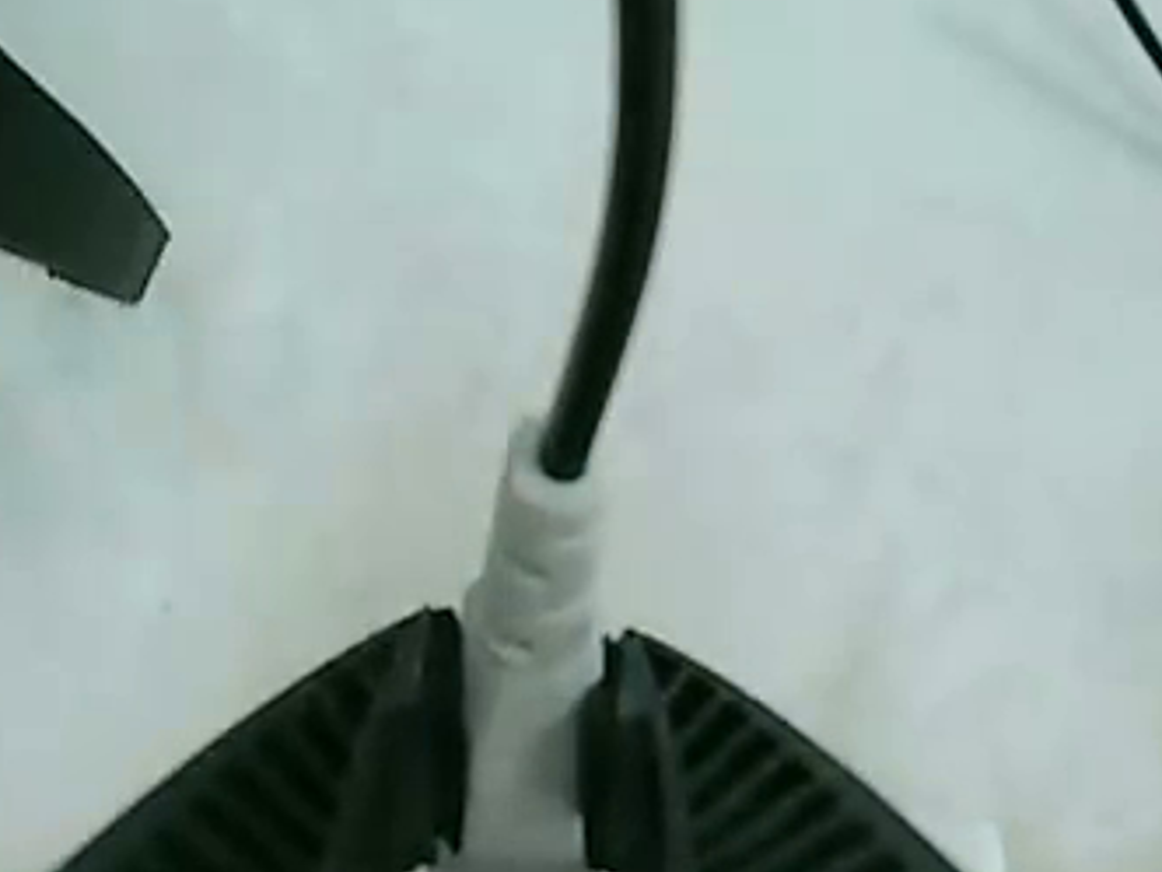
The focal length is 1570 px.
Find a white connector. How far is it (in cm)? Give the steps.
Pixel: (530, 607)
Edge pixels: (463, 669), (595, 684)
Size in the image = √((595 − 463)² + (684 − 669)²) = 133 px
True size ≈ 1.1 cm
Depth = focal length × true size ÷ size in the image = 1570 × 1.1 ÷ 133 = 13.0 cm
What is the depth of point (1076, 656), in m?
0.215
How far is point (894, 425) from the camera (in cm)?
24.0
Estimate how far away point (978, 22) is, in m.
0.299
